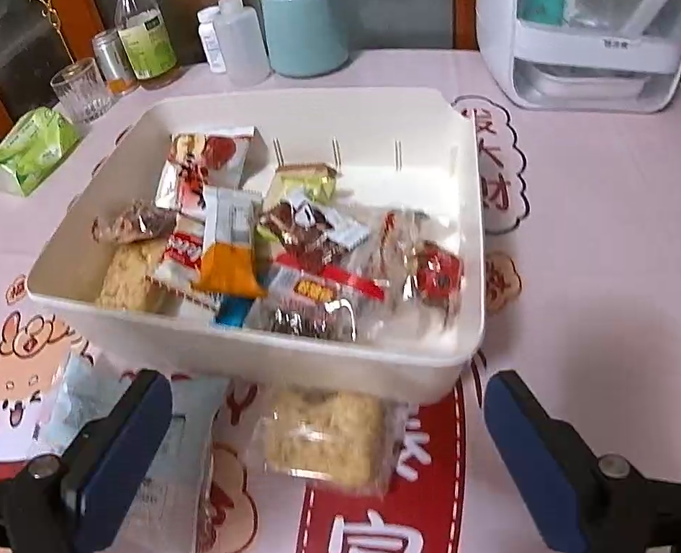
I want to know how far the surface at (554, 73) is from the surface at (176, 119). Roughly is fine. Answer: About 16 inches
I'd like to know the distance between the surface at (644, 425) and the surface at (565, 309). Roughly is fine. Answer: About 4 inches
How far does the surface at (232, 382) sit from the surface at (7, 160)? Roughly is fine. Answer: About 19 inches
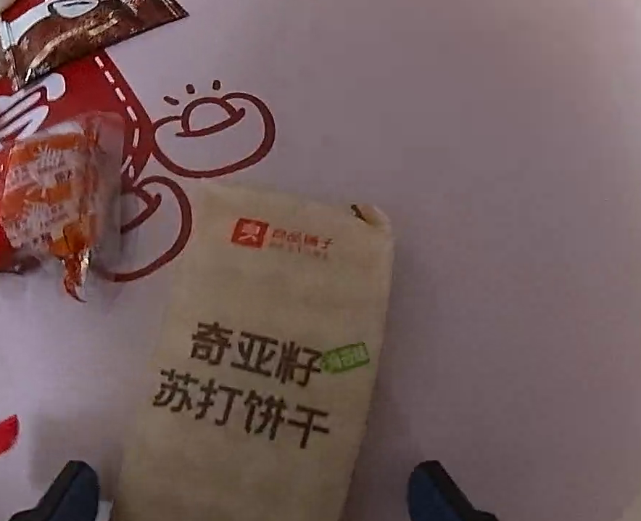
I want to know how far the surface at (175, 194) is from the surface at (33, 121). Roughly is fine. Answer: About 3 inches
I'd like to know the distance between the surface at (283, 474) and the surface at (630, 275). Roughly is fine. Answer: About 6 inches
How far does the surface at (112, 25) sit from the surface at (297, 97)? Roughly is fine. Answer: About 3 inches
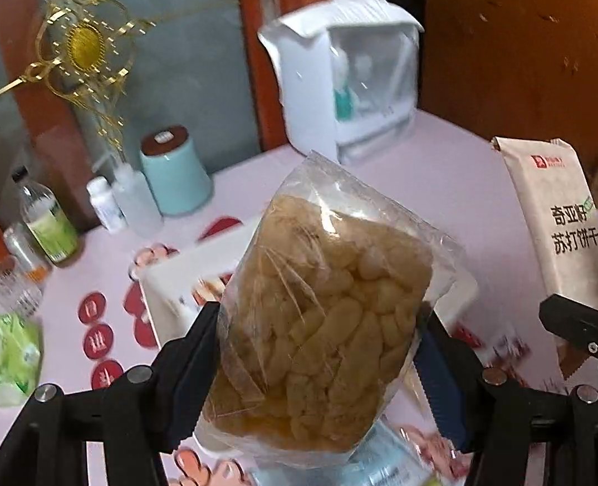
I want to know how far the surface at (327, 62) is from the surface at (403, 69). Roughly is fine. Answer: About 8 inches
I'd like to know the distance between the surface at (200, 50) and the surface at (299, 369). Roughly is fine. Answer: About 24 inches
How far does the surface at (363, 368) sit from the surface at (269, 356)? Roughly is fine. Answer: About 1 inch
